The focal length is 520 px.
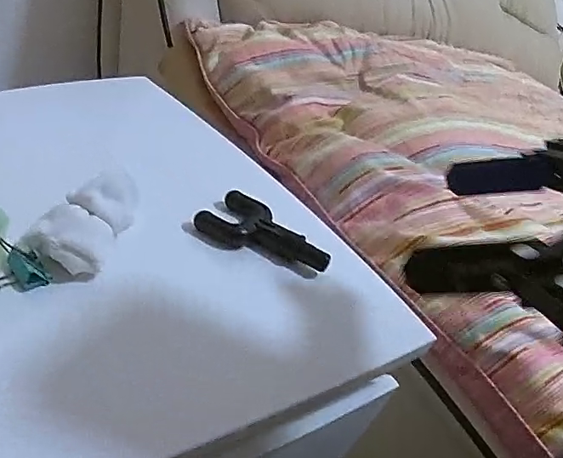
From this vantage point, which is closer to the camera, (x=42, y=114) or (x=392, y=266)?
(x=42, y=114)

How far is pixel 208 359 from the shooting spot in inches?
9.54

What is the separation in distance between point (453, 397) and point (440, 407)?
1.9 cm

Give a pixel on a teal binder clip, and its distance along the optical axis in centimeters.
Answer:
(23, 273), 24.0 centimeters

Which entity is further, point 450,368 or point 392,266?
point 392,266

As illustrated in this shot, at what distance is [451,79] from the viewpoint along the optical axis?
3.105ft

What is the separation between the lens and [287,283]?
309 millimetres

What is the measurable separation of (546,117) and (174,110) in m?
0.996

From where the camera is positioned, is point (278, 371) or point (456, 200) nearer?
point (278, 371)

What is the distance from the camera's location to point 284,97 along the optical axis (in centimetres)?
71.6

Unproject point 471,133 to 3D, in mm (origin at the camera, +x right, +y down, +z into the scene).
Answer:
(287, -154, 744)

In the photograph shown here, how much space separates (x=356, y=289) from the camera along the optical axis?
32.8 centimetres

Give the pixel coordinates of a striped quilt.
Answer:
(480, 203)

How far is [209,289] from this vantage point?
0.283m

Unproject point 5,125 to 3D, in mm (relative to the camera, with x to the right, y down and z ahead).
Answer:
(-213, -95, 378)

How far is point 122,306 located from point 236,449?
0.096 meters

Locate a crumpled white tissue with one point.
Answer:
(87, 225)

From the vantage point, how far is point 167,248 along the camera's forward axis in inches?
11.85

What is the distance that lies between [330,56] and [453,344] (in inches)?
19.39

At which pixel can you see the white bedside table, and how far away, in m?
(55,340), 0.222 m

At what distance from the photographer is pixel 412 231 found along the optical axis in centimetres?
57.7
